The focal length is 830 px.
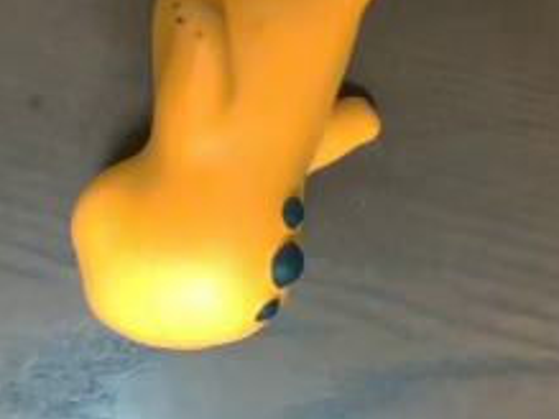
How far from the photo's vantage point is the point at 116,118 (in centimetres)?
28.8

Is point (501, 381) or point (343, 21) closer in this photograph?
point (343, 21)

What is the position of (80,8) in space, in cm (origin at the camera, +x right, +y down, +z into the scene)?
(-6.7, -6.8, 28.6)

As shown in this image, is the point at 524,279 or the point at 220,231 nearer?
the point at 220,231

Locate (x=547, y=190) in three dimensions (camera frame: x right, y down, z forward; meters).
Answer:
(0.099, -0.007, 0.299)

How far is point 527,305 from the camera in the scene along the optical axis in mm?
301

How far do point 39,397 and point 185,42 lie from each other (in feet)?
0.477

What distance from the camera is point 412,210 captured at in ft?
0.973

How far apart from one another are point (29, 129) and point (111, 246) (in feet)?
0.240

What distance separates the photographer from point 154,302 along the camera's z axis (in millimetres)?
235

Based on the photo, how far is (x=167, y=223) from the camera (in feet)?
0.753

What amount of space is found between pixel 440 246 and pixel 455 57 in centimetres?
6.8

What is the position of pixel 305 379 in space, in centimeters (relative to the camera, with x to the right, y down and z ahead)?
(1.0, 6.1, 29.7)

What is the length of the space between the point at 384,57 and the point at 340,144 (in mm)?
43

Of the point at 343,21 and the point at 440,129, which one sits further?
the point at 440,129

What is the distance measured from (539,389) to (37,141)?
0.659 feet

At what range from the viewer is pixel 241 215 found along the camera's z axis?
229 mm

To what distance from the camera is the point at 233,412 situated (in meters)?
0.296

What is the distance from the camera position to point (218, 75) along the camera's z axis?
217mm

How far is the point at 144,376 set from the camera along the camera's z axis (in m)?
0.293

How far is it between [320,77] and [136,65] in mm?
81
